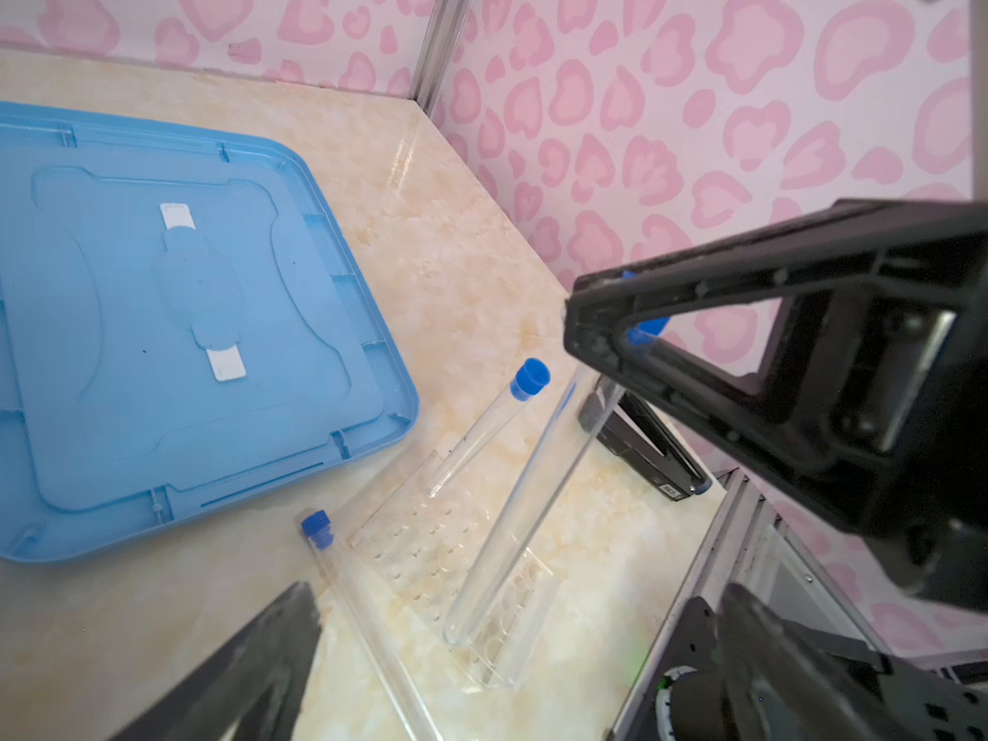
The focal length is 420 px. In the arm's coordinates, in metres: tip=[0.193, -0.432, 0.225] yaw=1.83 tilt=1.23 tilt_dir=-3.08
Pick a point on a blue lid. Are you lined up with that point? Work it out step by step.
Blue lid: at (167, 359)
Spot straight below the gripper: (324, 695)
Error right in the picture ≈ -0.150 m
Error up in the picture ≈ 0.168 m
Picture right, in the arm's axes = (cos(yaw), sin(yaw)) = (cos(1.83), sin(1.83)) = (-0.256, 0.967)
Picture up, in the arm's axes = (-sin(yaw), cos(yaw)) = (-0.967, -0.256)
Move = error right · picture right + error up · picture up = -0.150 · (-0.256, 0.967) + 0.168 · (-0.967, -0.256) = (-0.124, -0.188) m
New position = tip + move = (0.193, -0.432) + (-0.124, -0.188) = (0.069, -0.620) m
Distance to move = √((-0.124)² + (-0.188)²) = 0.225 m
Lined up (within 0.02 m)? 0.225 ≥ 0.02, so no
